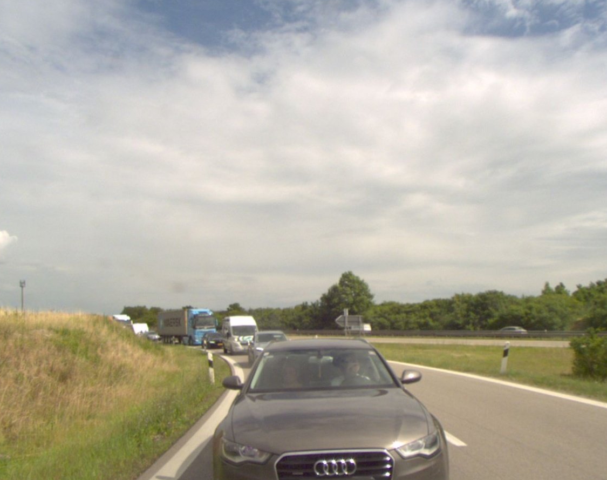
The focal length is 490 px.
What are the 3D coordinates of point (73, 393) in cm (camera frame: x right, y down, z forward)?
(-601, 398, 1230)

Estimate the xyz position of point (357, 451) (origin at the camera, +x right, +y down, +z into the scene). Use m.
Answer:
(0.39, 1.50, 3.29)

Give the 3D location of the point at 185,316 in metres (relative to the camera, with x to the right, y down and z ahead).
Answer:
(-13.16, 8.56, 54.29)

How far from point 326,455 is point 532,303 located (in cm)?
7356

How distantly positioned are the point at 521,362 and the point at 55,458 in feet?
89.9

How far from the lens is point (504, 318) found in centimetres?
6859

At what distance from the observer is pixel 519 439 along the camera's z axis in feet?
22.1

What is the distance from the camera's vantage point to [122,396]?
14.2 m

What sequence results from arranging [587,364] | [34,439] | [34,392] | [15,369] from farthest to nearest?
[587,364]
[15,369]
[34,392]
[34,439]

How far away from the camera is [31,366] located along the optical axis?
12.9 meters

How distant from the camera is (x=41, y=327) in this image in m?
17.8

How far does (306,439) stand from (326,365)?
5.31 ft

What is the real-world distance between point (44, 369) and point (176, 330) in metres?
45.2

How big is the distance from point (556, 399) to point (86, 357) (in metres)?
14.5

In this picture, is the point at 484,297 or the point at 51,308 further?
the point at 484,297

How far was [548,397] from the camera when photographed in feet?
34.7

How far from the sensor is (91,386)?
560 inches

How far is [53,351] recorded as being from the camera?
1502 cm

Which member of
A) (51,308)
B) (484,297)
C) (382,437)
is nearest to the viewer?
(382,437)

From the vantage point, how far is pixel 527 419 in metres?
8.21

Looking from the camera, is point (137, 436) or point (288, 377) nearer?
point (288, 377)

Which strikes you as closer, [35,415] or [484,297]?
[35,415]

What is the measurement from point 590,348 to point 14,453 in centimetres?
2191
